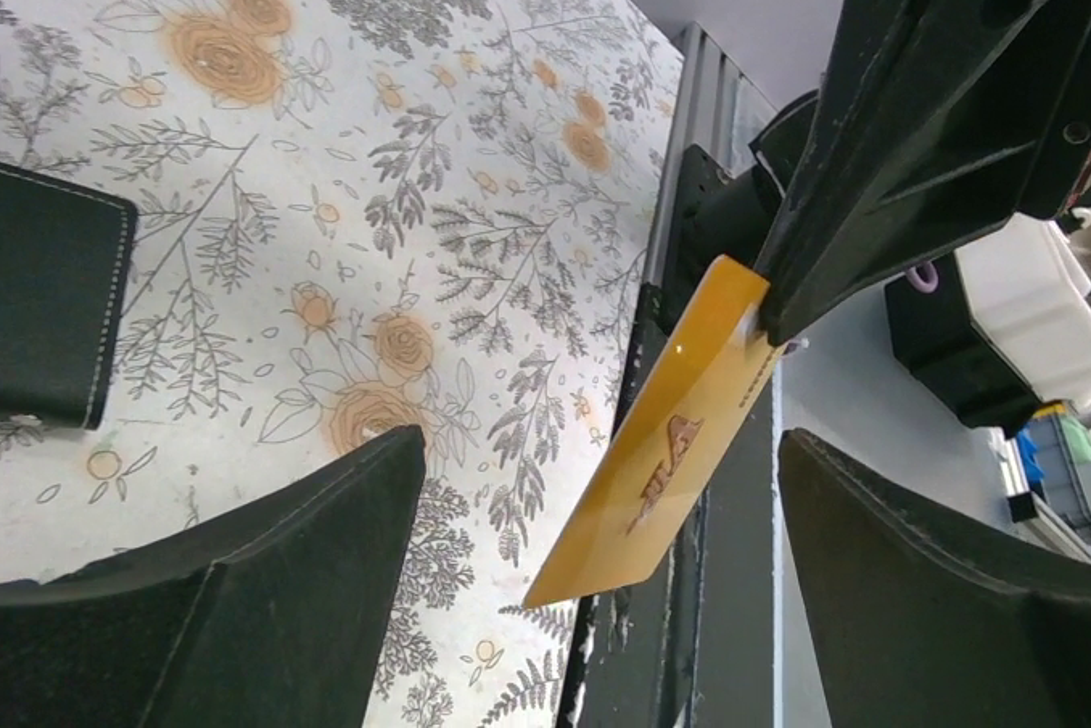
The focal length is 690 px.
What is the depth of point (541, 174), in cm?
40.7
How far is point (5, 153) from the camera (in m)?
0.217
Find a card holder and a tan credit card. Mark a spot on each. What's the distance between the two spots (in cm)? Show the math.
Card holder: pixel (28, 232), depth: about 19.5 cm
Tan credit card: pixel (715, 366), depth: about 14.8 cm
Difference across the image: about 19.2 cm
Depth difference = 19.5 - 14.8 = 4.7 cm
Distance = sqrt(difference across the image^2 + depth difference^2) = sqrt(19.2^2 + 4.7^2) = 19.8 cm
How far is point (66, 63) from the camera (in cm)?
24.2
